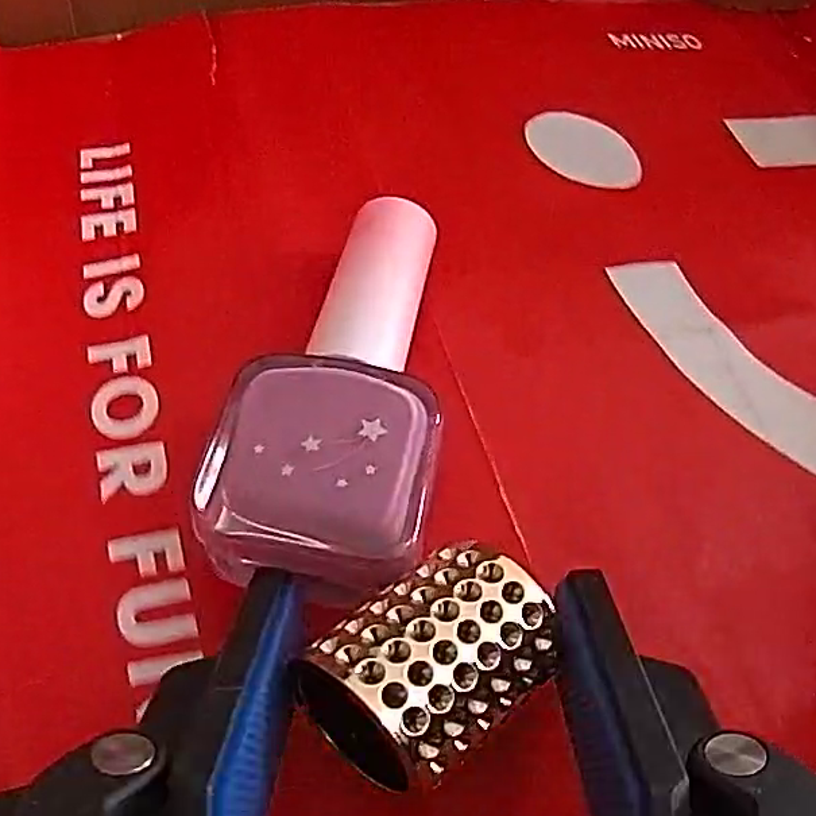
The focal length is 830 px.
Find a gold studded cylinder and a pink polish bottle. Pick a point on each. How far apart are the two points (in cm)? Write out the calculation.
Gold studded cylinder: pixel (412, 681), depth: about 9.6 cm
Pink polish bottle: pixel (313, 475), depth: about 12.1 cm
Offset in the image plane: about 2.7 cm
Depth offset = 12.1 - 9.6 = 2.5 cm
Straight-line distance = sqrt(offset in the image plane^2 + depth offset^2) = sqrt(2.7^2 + 2.5^2) = 3.7 cm
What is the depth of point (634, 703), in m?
0.087
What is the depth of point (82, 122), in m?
0.193
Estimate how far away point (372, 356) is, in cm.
13.8
